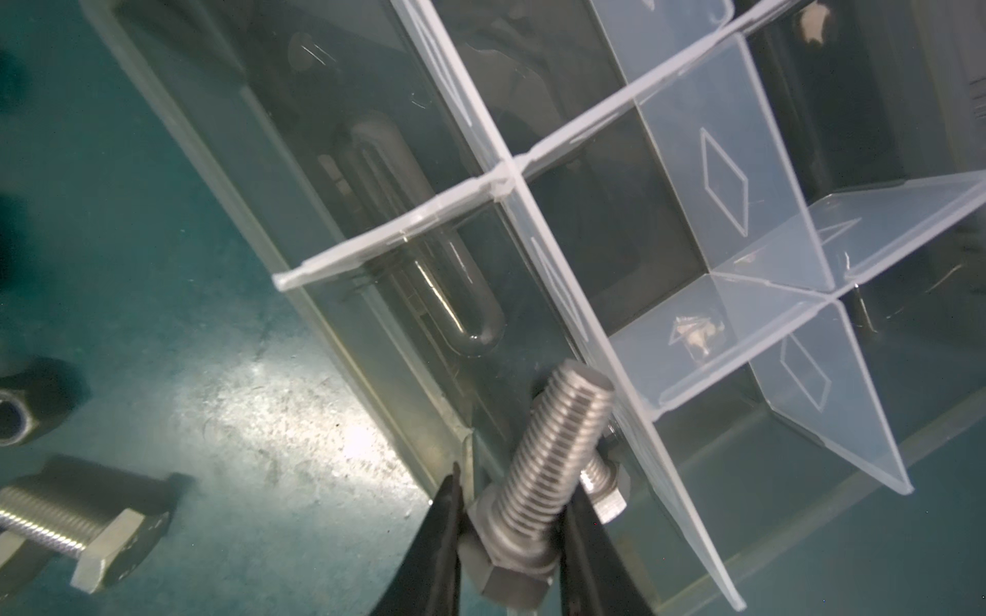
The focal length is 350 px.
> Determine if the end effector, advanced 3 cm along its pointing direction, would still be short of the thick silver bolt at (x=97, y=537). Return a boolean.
false
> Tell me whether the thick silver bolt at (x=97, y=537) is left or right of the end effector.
left
